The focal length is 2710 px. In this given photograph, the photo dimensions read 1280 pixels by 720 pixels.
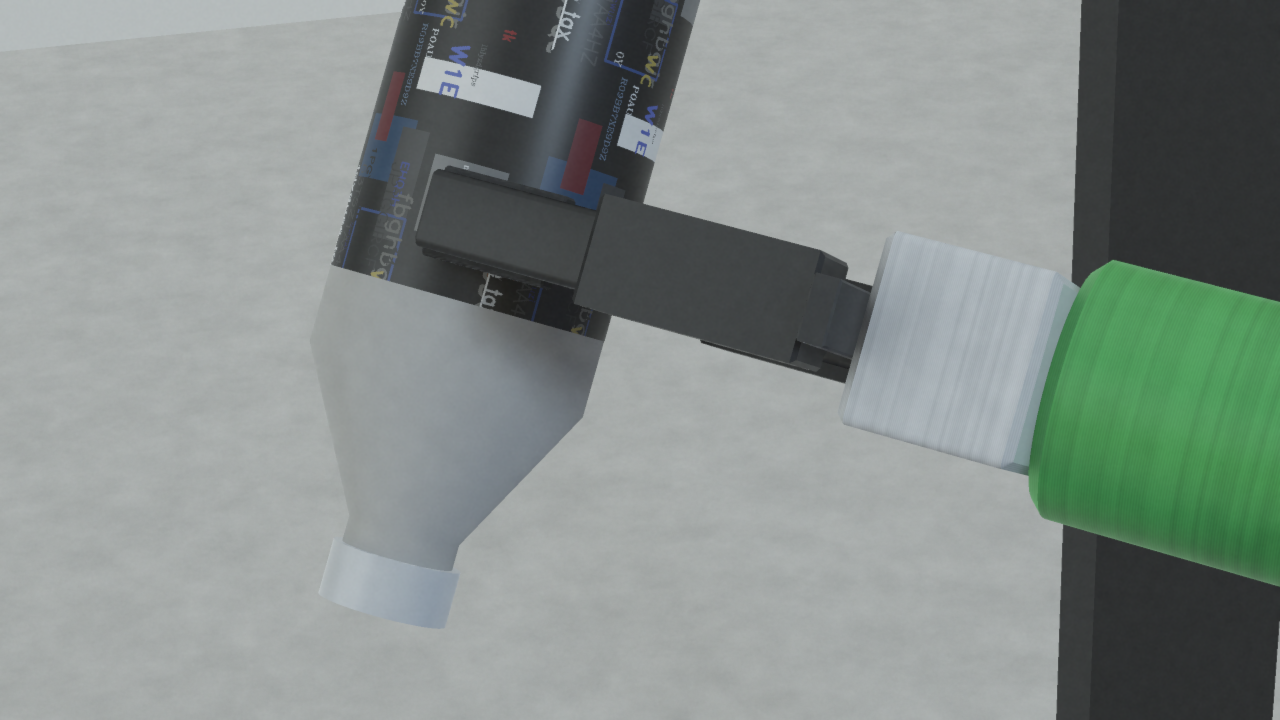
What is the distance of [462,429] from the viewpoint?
592 mm

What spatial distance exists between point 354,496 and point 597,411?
8.057 ft

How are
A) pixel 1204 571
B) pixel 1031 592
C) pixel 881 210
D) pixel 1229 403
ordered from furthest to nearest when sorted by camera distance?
pixel 881 210
pixel 1031 592
pixel 1204 571
pixel 1229 403

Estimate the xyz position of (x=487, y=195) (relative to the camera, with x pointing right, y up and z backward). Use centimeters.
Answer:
(-3.2, 3.5, -57.0)

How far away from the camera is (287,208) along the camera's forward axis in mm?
3686

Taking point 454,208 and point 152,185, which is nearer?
point 454,208

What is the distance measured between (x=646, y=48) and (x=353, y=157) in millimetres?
3301

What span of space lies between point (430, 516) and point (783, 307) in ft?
0.360

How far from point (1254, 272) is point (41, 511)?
1.742 m

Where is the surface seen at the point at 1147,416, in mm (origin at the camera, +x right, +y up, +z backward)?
(101, -11, -540)

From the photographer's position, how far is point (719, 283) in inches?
21.32

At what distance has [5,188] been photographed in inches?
149.39

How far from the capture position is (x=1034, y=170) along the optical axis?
12.222ft

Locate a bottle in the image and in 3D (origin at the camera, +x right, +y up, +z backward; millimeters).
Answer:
(454, 337), at (-40, 5, -586)

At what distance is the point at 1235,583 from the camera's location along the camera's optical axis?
1.525m

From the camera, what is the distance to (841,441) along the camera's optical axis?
117.03 inches

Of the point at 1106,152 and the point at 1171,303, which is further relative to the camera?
the point at 1106,152

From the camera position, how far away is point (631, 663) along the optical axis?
2.554 m
